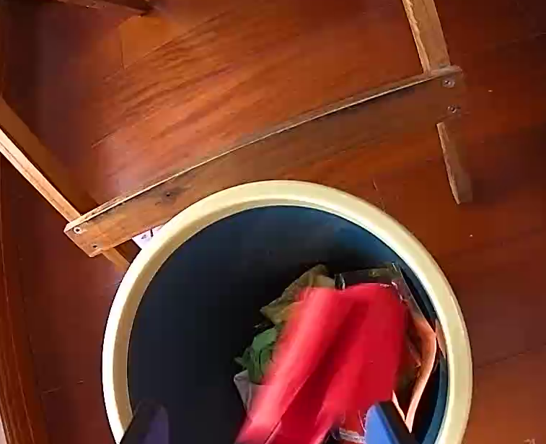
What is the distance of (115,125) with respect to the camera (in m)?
0.675

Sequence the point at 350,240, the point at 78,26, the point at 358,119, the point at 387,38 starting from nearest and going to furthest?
1. the point at 350,240
2. the point at 358,119
3. the point at 387,38
4. the point at 78,26

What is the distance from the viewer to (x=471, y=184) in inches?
18.52

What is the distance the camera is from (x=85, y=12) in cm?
78.7

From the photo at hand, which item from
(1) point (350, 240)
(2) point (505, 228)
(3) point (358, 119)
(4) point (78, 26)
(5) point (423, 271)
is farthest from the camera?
(4) point (78, 26)

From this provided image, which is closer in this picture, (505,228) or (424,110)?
(424,110)

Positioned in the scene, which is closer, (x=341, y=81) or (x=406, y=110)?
(x=406, y=110)

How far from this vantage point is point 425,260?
0.234 metres

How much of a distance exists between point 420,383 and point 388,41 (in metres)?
0.451

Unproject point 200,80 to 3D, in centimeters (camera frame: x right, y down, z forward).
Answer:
(-10.6, -21.5, 63.4)

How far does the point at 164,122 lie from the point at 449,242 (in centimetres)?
43.4

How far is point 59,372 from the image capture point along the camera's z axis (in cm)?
61.7

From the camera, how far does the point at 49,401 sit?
613 millimetres

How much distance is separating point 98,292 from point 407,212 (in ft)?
1.478

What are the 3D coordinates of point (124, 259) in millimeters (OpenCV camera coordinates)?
(-169, 39, 481)

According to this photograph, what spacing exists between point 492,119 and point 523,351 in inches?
10.72

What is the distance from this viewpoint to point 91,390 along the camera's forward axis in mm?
590

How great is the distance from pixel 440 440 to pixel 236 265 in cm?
21.2

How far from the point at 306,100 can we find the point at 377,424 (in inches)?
20.21

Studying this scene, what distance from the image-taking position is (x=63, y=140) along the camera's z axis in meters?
0.715

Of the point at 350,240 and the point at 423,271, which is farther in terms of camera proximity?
the point at 350,240

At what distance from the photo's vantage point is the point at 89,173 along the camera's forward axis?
2.207 ft

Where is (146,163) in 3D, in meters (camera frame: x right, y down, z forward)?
(-0.187, -0.090, 0.634)
